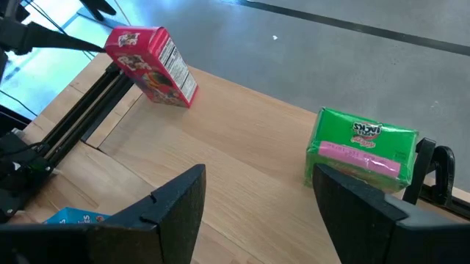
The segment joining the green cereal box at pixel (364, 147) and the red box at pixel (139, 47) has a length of 25 centimetres.
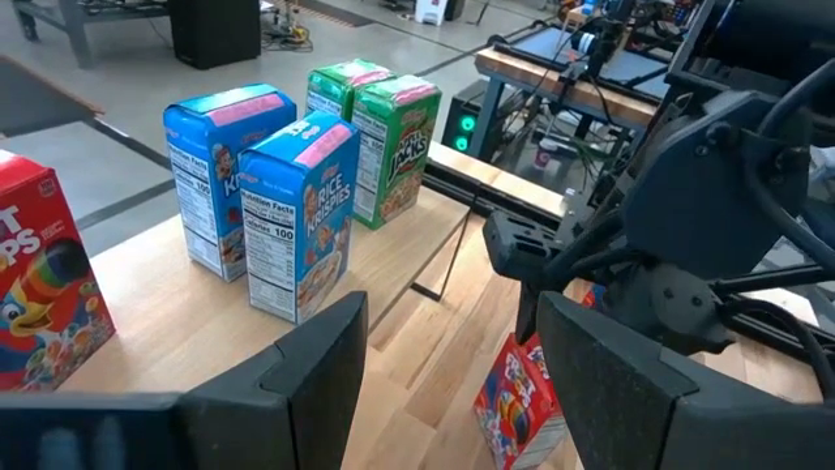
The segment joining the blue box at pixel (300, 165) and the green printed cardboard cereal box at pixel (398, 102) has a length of 13 centimetres.
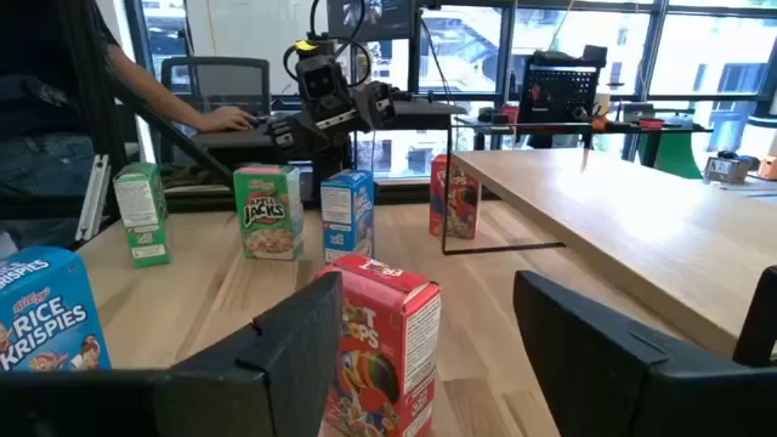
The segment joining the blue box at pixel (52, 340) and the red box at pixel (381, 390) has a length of 22 centimetres.
